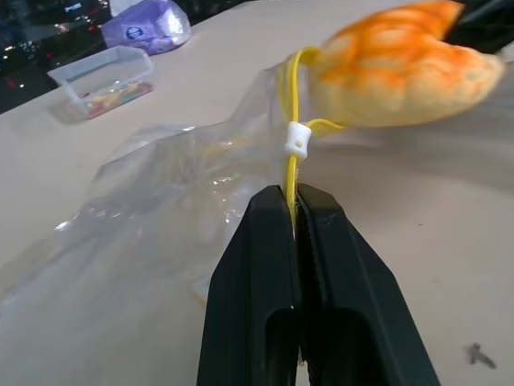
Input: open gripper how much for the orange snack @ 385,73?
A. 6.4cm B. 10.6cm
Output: A.
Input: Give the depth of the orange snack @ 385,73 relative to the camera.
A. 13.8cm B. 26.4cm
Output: A.
